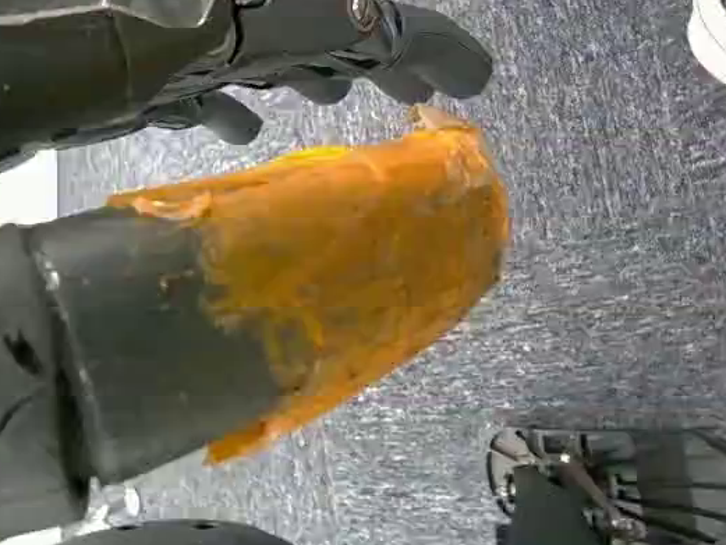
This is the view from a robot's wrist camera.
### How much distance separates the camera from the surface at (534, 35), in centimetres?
Approx. 56.1 cm

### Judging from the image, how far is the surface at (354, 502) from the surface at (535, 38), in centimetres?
Approx. 51.7 cm

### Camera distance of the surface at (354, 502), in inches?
Approx. 26.9 in

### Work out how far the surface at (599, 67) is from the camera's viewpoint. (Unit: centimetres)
Approx. 52.1 cm

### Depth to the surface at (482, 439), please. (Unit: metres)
Approx. 0.583 m

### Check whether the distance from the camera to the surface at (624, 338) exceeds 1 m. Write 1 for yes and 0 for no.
0

